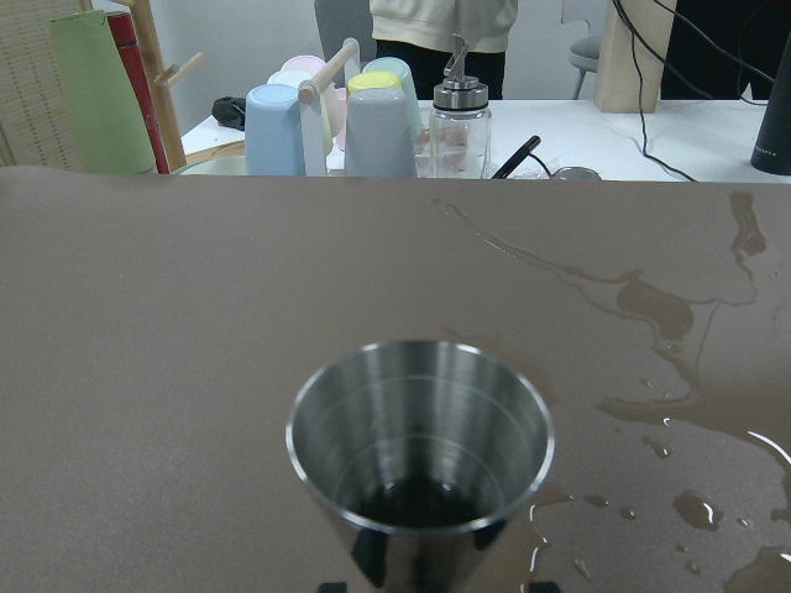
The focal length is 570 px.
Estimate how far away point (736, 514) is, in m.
0.22
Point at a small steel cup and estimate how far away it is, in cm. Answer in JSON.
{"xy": [420, 451], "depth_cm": 12.9}
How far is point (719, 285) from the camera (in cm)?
35.1
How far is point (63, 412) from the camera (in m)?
0.27
